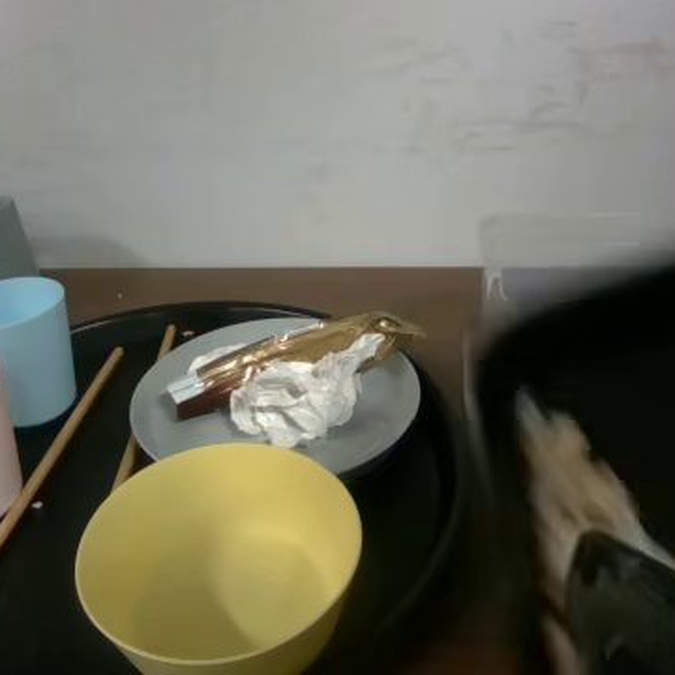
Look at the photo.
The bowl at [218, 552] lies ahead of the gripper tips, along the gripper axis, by 0.158 m.
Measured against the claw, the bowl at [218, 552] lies left.
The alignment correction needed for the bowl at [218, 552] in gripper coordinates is 0.029 m left and 0.152 m down.
